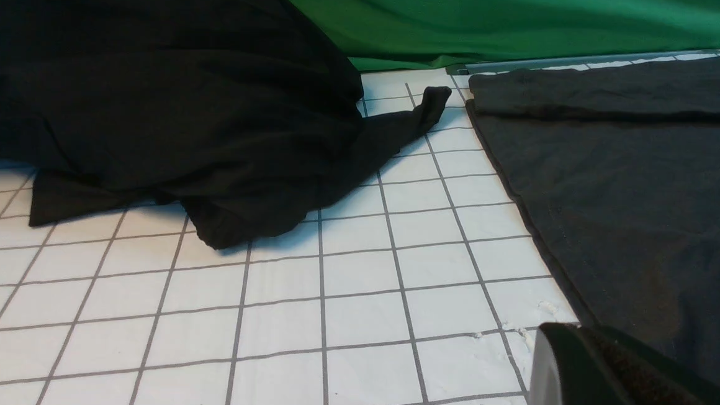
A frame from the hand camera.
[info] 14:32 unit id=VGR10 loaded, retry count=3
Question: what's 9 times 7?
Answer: 63

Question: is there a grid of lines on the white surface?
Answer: yes, there is

Question: Depth estimate for the point at <419, 356>, please. Answer in meters.
Answer: 0.29 meters.

Question: Tell me the distance from the viewpoint to the spot near <282, 334>. Answer in meters.
Answer: 0.30 meters.

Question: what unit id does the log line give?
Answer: VGR10

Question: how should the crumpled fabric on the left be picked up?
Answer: pinch an edge and lift gently

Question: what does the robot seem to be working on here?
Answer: it looks like it's handling or folding dark cloth on a table.

